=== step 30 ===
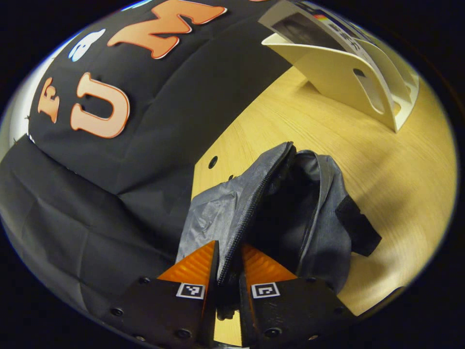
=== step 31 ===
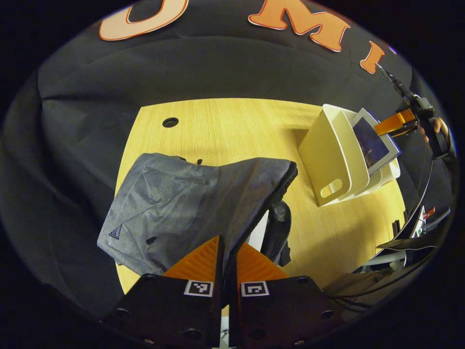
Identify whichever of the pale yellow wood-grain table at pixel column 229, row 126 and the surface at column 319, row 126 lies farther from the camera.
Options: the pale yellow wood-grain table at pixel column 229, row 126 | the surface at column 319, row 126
the pale yellow wood-grain table at pixel column 229, row 126

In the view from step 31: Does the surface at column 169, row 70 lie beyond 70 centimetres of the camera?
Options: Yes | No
No

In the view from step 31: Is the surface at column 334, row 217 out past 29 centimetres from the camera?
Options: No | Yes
Yes

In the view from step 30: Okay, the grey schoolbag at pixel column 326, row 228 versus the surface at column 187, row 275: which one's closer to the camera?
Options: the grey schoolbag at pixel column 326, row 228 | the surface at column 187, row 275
the surface at column 187, row 275

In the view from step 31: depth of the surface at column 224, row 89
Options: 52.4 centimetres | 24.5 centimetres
52.4 centimetres

